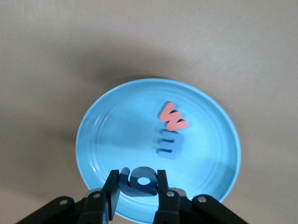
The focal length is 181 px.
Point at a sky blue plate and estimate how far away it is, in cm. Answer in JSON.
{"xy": [111, 131], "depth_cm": 23.0}
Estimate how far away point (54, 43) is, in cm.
21.3
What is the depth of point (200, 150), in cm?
22.6
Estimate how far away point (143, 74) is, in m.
0.213
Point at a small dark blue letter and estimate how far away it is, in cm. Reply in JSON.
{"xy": [139, 189], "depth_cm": 14.3}
